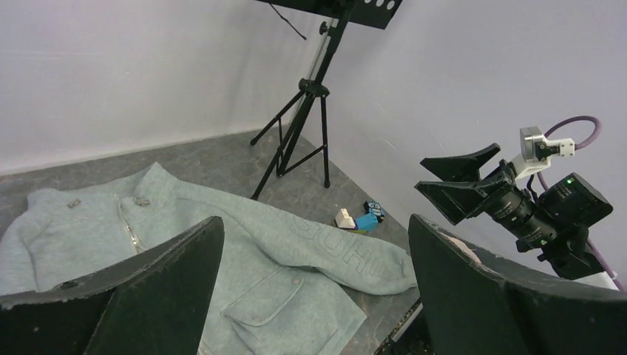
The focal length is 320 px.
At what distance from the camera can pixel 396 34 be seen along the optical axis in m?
0.880

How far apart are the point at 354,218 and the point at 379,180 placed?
18.0cm

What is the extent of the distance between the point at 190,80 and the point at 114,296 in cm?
83.1

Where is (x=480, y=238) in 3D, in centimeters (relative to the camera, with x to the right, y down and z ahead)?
(44.6, 16.5, 87.2)

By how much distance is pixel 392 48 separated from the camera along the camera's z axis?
2.951 ft

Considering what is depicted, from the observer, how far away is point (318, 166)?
1.051 metres

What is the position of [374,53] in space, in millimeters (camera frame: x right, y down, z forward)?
(165, -368, 939)

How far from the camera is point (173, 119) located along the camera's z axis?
33.19 inches

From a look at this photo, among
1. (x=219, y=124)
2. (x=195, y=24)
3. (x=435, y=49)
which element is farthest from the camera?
(x=219, y=124)

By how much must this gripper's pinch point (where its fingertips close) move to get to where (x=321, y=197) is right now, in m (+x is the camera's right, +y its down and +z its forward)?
(0.010, 0.038, 0.788)

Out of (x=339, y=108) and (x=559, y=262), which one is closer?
(x=559, y=262)

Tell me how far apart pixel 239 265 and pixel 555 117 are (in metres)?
0.752

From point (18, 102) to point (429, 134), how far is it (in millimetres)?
918

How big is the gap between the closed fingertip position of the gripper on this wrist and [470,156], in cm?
45.5

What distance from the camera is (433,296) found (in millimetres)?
115

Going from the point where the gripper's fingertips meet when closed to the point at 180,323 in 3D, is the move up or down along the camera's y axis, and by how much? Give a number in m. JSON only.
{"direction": "down", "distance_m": 0.027}

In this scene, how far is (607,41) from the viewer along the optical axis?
61.2 cm

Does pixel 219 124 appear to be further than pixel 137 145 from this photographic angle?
Yes

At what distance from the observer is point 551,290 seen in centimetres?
6.2

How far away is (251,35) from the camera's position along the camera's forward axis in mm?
840

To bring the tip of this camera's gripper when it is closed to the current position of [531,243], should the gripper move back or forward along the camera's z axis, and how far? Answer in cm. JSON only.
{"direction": "forward", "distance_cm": 32.4}

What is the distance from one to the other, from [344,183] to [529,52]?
0.591m

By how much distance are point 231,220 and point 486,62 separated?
69.7 cm

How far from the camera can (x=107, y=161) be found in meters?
0.733

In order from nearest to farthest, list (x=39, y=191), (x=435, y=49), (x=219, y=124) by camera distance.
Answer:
(x=39, y=191) < (x=435, y=49) < (x=219, y=124)

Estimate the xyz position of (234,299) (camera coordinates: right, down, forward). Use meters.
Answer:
(-0.158, 0.226, 0.596)
